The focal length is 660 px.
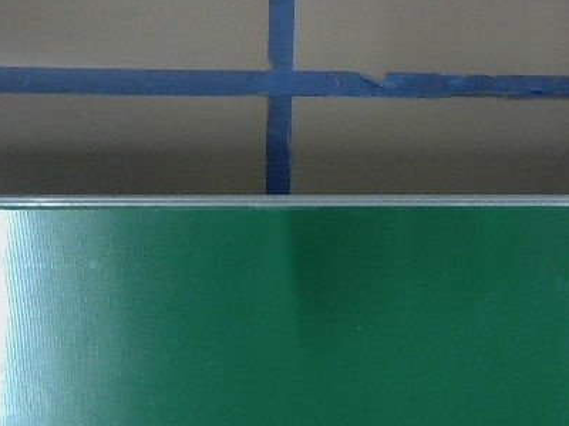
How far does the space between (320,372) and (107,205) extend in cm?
8.5

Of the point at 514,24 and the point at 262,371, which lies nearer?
the point at 262,371

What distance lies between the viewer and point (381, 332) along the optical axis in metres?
0.208

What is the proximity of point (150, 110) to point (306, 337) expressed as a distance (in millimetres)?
117

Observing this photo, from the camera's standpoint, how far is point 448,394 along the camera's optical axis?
21.0 cm

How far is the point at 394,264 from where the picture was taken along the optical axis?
0.673ft

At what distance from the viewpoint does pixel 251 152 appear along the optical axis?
26.9 cm

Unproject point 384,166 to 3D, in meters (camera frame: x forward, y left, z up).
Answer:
(0.270, -0.041, 0.019)

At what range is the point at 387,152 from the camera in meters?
0.270

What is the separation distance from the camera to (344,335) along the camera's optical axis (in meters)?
0.208

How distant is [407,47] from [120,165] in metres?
0.124

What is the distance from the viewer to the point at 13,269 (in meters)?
0.205

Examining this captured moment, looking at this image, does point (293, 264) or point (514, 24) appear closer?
point (293, 264)

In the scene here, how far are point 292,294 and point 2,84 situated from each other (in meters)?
0.149

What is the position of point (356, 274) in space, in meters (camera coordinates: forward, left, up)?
(0.206, -0.022, -0.019)

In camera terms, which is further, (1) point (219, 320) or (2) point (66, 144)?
(2) point (66, 144)

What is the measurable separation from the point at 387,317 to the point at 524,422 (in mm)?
58

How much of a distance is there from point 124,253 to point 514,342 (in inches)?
4.97

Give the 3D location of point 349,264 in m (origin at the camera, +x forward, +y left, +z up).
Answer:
(0.205, -0.020, -0.016)

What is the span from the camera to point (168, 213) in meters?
0.203

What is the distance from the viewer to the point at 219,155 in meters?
0.269
